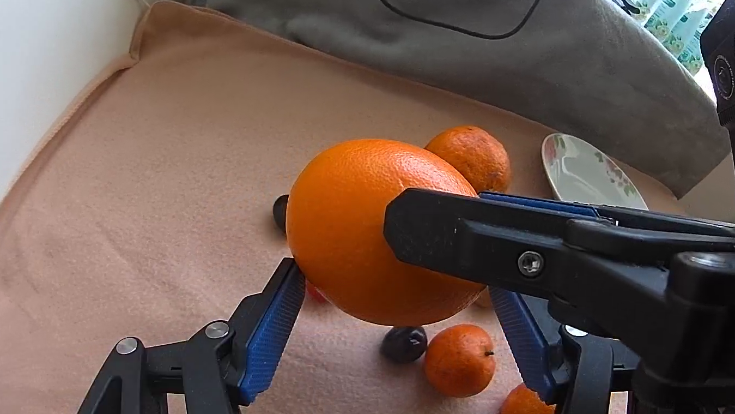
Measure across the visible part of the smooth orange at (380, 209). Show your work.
Physical size ≈ 5.9 cm
Edge pixels: (375, 139), (390, 325)
Apparent size = √((390 − 375)² + (325 − 139)²) = 187 px
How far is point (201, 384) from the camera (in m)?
0.052
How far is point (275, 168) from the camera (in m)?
0.222
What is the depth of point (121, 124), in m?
0.188
